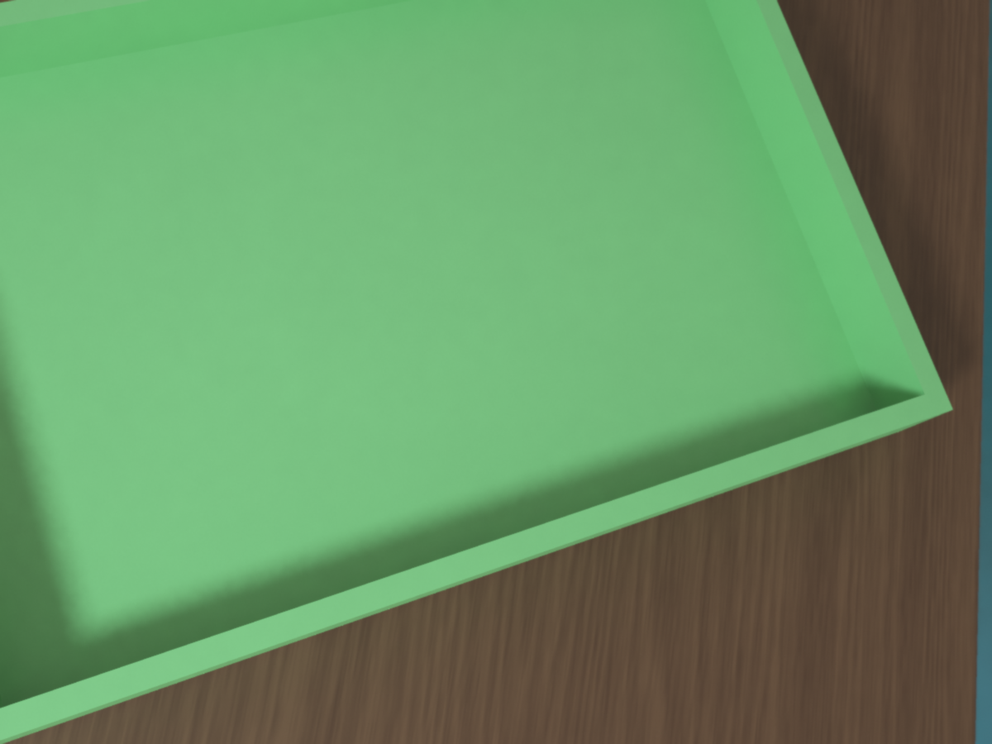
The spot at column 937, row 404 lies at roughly fifteen inches from the camera.
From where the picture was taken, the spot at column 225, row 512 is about fourteen inches away.
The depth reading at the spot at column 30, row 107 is fourteen inches.
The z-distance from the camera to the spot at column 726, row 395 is fifteen inches.
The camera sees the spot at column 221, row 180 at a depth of fifteen inches.
